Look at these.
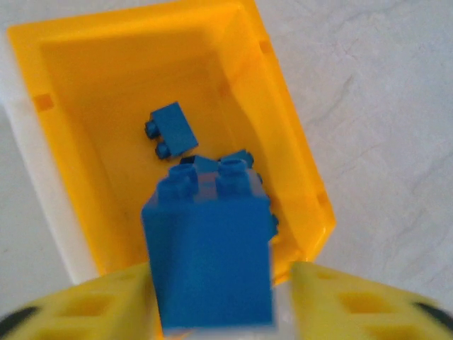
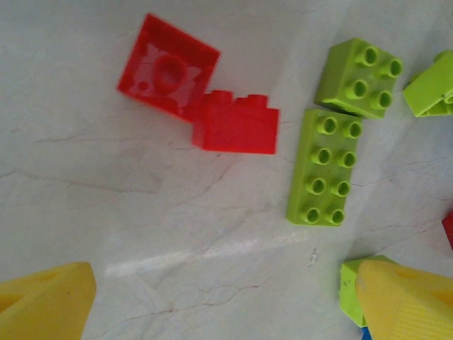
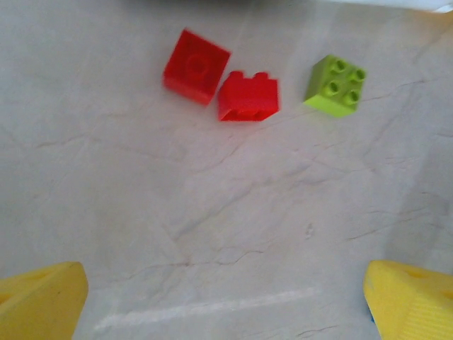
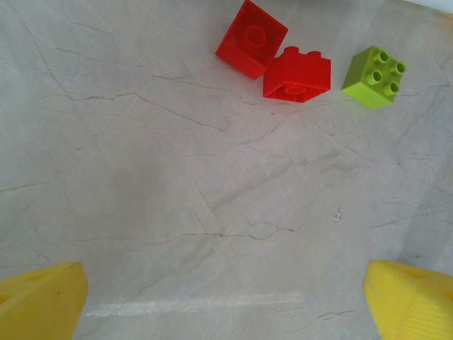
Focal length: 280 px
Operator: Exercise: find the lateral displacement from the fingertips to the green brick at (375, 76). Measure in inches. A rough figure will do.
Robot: 4 in right
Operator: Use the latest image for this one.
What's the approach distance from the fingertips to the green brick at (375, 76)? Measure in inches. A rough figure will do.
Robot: around 5 in
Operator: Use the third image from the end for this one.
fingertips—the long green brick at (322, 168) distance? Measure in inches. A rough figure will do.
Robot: around 3 in
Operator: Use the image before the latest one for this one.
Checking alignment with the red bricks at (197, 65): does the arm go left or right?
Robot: left
